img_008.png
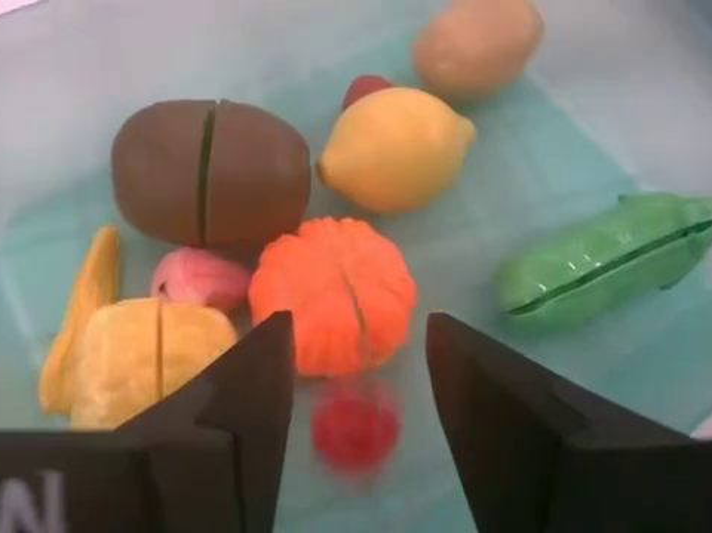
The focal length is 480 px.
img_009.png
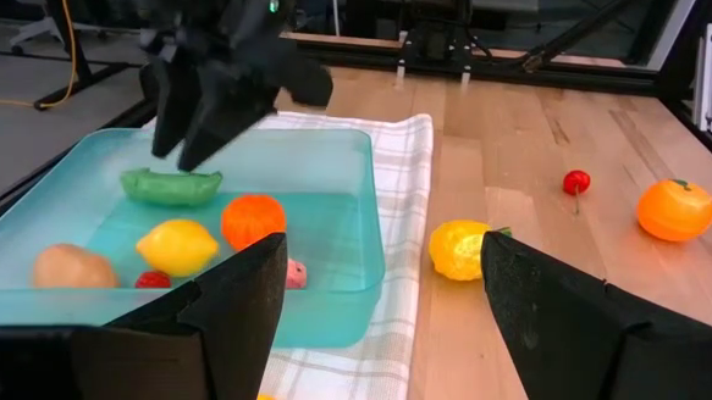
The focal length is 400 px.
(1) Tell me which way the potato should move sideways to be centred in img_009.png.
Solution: Right.
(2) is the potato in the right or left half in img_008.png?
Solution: Right.
